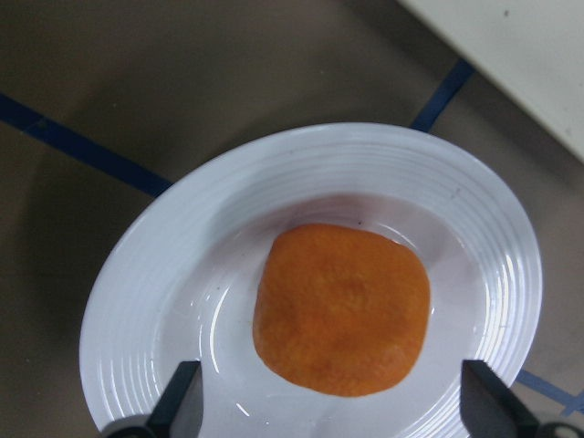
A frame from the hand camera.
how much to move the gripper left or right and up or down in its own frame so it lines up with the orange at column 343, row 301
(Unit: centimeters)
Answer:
1 right / 2 up
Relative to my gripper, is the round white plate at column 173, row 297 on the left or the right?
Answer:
left
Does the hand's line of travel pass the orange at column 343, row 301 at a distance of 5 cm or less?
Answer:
Yes.
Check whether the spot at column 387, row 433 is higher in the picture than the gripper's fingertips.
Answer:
No.
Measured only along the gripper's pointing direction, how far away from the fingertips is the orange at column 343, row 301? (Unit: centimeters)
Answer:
2
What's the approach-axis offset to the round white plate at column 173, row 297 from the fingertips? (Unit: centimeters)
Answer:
3
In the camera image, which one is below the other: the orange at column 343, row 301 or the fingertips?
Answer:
The fingertips.
